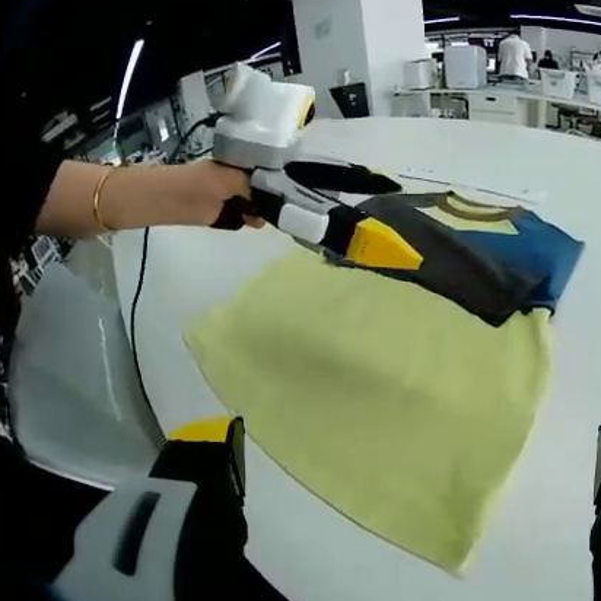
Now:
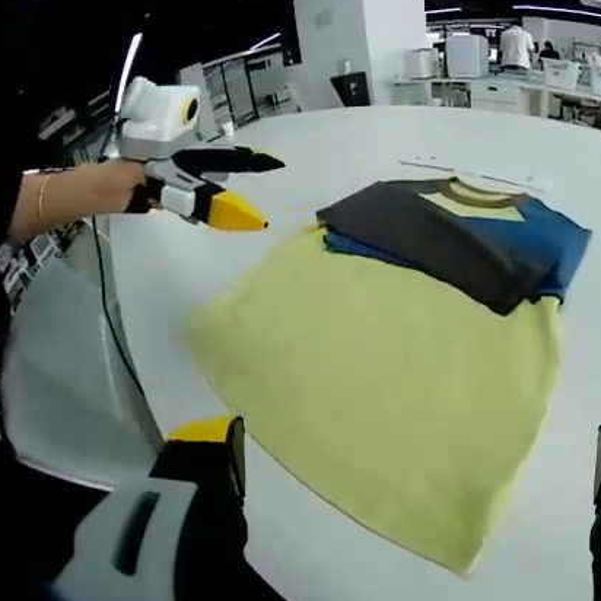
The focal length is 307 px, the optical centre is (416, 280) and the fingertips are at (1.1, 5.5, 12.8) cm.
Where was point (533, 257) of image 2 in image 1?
[525, 269]
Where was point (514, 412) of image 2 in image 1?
[504, 418]
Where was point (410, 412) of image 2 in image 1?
[404, 417]
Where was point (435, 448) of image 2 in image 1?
[427, 452]
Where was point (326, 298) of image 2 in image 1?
[323, 307]
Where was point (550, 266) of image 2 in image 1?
[542, 278]
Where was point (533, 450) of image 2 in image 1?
[522, 454]
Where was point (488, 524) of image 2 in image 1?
[478, 528]
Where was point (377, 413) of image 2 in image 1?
[371, 417]
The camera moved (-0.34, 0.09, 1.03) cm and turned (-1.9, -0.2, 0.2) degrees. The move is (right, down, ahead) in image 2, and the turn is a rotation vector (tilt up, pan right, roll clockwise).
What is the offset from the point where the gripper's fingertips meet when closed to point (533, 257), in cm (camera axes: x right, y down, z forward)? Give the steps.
In image 1: (525, 269)
Lens distortion: small
Corrected for the turn = (525, 269) rotated by (1.9, 0.2, -0.2) degrees = (526, 258)
Disparity in x = 526 - 533 = -7 px, too small to triangulate
Estimated depth ~ 31.2 cm
Right of the camera ~ 12.5 cm
Down from the camera ~ -2.5 cm
Offset = (right, down, depth) - fingertips = (12.5, -2.5, 31.2) - (1.1, 5.5, 12.8) = (11.4, -8.0, 18.4) cm
Is that point where the fingertips would close? no
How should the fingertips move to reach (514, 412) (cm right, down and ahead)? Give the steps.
In image 1: (504, 418)
Lens distortion: noticeable, but triangulation still works here
Corrected for the turn = (504, 418) rotated by (1.9, 0.2, -0.2) degrees = (504, 406)
Disparity in x = 504 - 514 = -10 px
Pixels from centre = 504 - 416 = 88 px
Depth = (focal length * move right - pixels from centre * move ahead) / disparity = (307 * (-0.34) - 88 * 1.03) / (-10) = (-104.38 - 90.64) / (-10) = -195.02 / (-10) = 19.5 cm
Right of the camera ~ 6.9 cm
Down from the camera ~ 9.3 cm
Offset = (right, down, depth) - fingertips = (6.9, 9.3, 19.5) - (1.1, 5.5, 12.8) = (5.8, 3.8, 6.7) cm
Is that point where the fingertips would close? no
